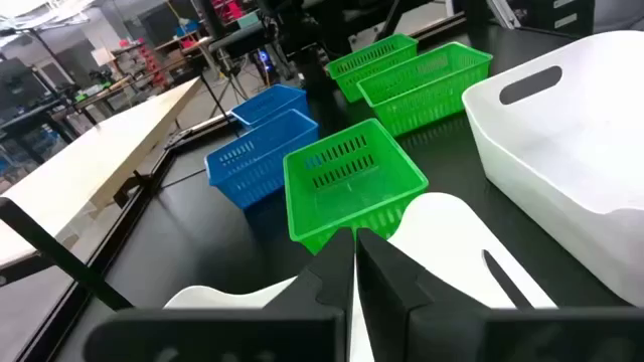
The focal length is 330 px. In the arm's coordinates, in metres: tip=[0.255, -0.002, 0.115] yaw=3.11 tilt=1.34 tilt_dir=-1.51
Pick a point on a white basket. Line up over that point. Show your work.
White basket: pixel (559, 140)
Spot straight below the gripper: below the picture
Error right in the picture ≈ 0.181 m
Error up in the picture ≈ 0.206 m
Picture right, in the arm's axes = (cos(yaw), sin(yaw)) = (cos(3.11), sin(3.11)) = (-1.000, 0.032)
Picture up, in the arm's axes = (-sin(yaw), cos(yaw)) = (-0.032, -1.000)
Move = error right * picture right + error up * picture up = 0.181 * (-1.000, 0.032) + 0.206 * (-0.032, -1.000) = (-0.188, -0.200) m
Target = tip + move = (0.255, -0.002) + (-0.188, -0.200) = (0.067, -0.202) m
Distance to move = sqrt((-0.188)^2 + (-0.200)^2) = 0.274 m
Lined up before the move (within 0.02 m)? 0.274 >= 0.02, so no
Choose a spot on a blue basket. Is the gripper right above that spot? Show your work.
Blue basket: pixel (245, 169)
Spot straight below the gripper: below the picture
Error right in the picture ≈ -0.170 m
Error up in the picture ≈ 0.303 m
Picture right, in the arm's axes = (cos(yaw), sin(yaw)) = (cos(3.11), sin(3.11)) = (-1.000, 0.032)
Picture up, in the arm's axes = (-sin(yaw), cos(yaw)) = (-0.032, -1.000)
Move = error right * picture right + error up * picture up = -0.170 * (-1.000, 0.032) + 0.303 * (-0.032, -1.000) = (0.160, -0.308) m
Target = tip + move = (0.255, -0.002) + (0.160, -0.308) = (0.415, -0.310) m
Distance to move = sqrt(0.160^2 + (-0.308)^2) = 0.347 m
Lined up (within 0.02 m)? 0.347 >= 0.02, so no
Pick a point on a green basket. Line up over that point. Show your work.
Green basket: pixel (413, 94)
Spot straight below the gripper: below the picture
Error right in the picture ≈ 0.076 m
Error up in the picture ≈ 0.356 m
Picture right, in the arm's axes = (cos(yaw), sin(yaw)) = (cos(3.11), sin(3.11)) = (-1.000, 0.032)
Picture up, in the arm's axes = (-sin(yaw), cos(yaw)) = (-0.032, -1.000)
Move = error right * picture right + error up * picture up = 0.076 * (-1.000, 0.032) + 0.356 * (-0.032, -1.000) = (-0.087, -0.354) m
Target = tip + move = (0.255, -0.002) + (-0.087, -0.354) = (0.168, -0.356) m
Distance to move = sqrt((-0.087)^2 + (-0.354)^2) = 0.365 m
Lined up before the move (within 0.02 m)? 0.365 >= 0.02, so no
